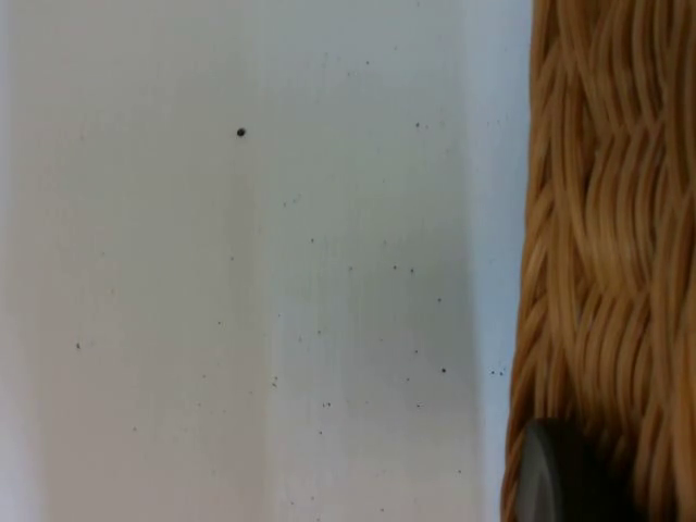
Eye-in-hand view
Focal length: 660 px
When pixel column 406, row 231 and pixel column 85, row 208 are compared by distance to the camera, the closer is pixel column 85, row 208.
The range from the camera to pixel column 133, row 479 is 177mm.
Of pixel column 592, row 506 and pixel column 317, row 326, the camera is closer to pixel column 592, row 506.
